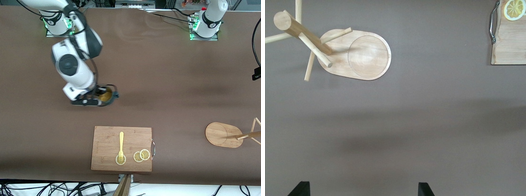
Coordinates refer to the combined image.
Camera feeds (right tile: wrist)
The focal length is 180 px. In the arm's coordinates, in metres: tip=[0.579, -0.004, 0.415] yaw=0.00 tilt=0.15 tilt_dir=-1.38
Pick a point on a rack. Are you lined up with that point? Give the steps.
Rack: pixel (366, 56)
Going straight down, the gripper lands at: (369, 104)
Gap right in the image: about -0.003 m
Gap up in the image: about 0.141 m
Image right, in the arm's axes = (cos(yaw), sin(yaw)) = (cos(0.00), sin(0.00)) = (1.000, 0.000)
Image up, in the arm's axes = (-sin(yaw), cos(yaw)) = (0.000, 1.000)
Move = gap right * image right + gap up * image up = -0.003 * (1.000, 0.000) + 0.141 * (0.000, 1.000) = (-0.003, 0.141) m
New position = tip + move = (0.579, -0.004) + (-0.003, 0.141) = (0.576, 0.137) m
Length of the move = sqrt((-0.003)^2 + 0.141^2) = 0.141 m
Lined up (within 0.02 m)? 0.141 >= 0.02, so no
